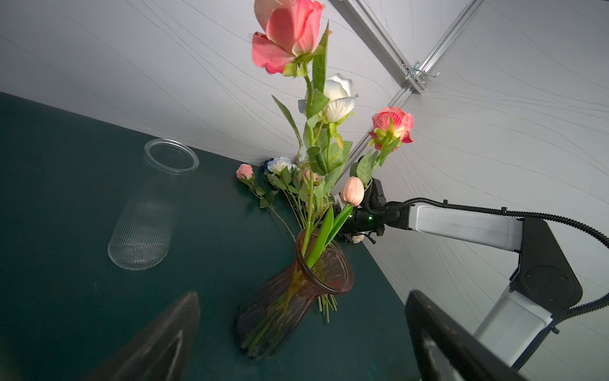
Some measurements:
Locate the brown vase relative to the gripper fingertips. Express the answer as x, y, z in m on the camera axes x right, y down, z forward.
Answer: (-0.048, 0.140, 0.227)
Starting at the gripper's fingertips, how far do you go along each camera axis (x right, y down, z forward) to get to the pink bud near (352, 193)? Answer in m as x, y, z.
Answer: (0.078, -0.037, 0.224)
